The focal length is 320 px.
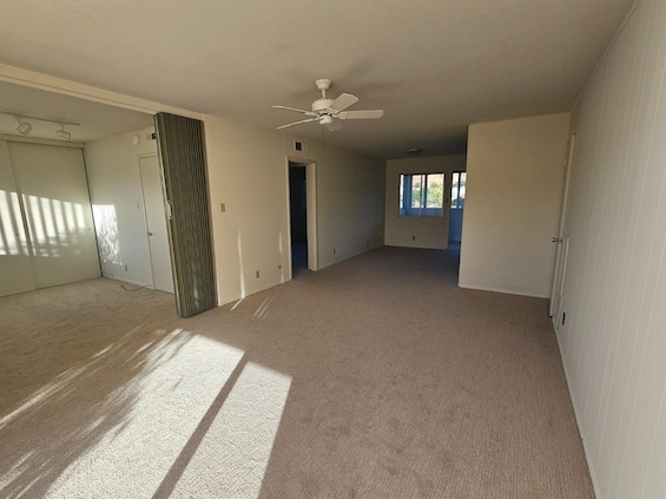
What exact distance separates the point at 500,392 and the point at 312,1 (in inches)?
110

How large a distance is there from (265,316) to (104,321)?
6.34 ft

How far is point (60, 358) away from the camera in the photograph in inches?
112

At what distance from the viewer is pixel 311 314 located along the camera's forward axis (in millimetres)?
4021

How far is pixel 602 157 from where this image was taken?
2.29 metres

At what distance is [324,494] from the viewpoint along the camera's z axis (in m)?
1.55

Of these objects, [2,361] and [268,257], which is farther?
[268,257]

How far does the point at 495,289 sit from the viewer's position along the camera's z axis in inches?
195

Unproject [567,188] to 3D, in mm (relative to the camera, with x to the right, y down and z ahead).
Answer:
(2674, -691, 3865)

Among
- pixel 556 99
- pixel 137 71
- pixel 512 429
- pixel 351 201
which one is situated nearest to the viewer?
pixel 512 429

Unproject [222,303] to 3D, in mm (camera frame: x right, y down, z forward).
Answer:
(-1526, 750, 4352)

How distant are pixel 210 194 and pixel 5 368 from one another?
260 centimetres

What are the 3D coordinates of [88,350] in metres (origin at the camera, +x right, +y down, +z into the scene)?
(-2.36, 0.98, 3.00)

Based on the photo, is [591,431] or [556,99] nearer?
[591,431]

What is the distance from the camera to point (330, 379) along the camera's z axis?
257 cm

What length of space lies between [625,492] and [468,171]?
428 centimetres

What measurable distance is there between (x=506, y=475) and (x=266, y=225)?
419cm

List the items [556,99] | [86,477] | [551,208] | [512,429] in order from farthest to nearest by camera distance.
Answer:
[551,208], [556,99], [512,429], [86,477]

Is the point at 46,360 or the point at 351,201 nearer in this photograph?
the point at 46,360

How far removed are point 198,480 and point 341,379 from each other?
1237 millimetres

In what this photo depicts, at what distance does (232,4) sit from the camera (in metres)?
1.79

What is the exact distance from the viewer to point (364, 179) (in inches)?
310

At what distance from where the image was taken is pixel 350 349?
3.09 meters
